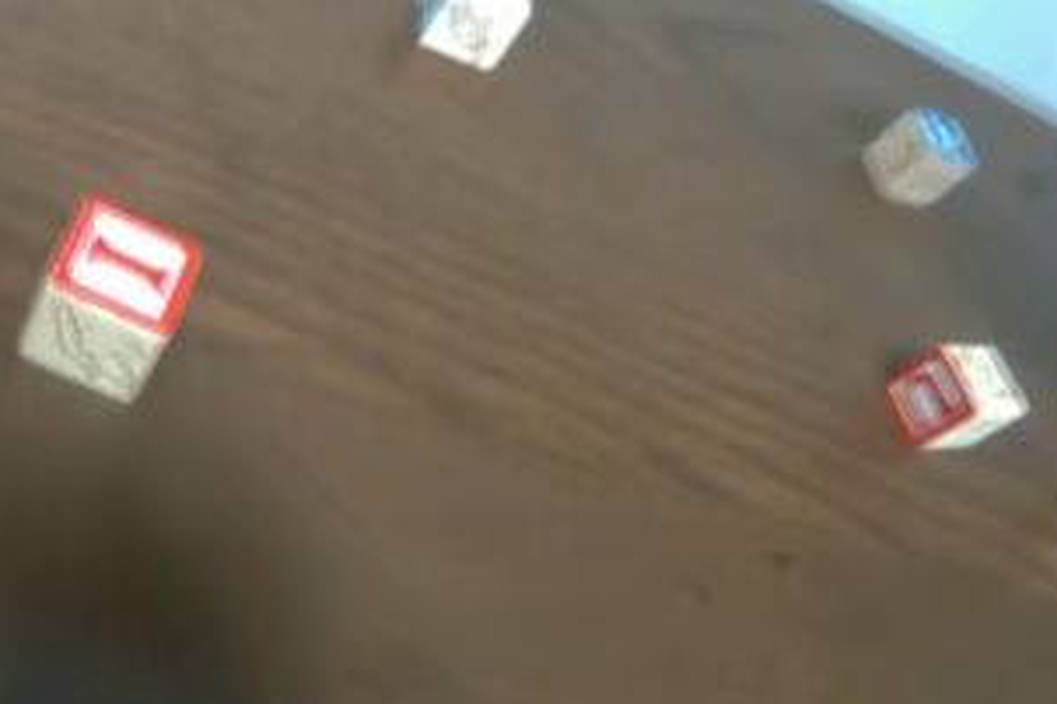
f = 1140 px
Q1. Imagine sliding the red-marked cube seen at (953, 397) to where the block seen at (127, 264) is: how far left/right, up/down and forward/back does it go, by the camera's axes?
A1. Left 27.0 cm / up 3.0 cm / back 15.5 cm

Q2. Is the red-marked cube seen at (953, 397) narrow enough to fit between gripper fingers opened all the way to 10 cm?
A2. Yep

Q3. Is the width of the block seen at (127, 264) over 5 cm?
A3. Nope

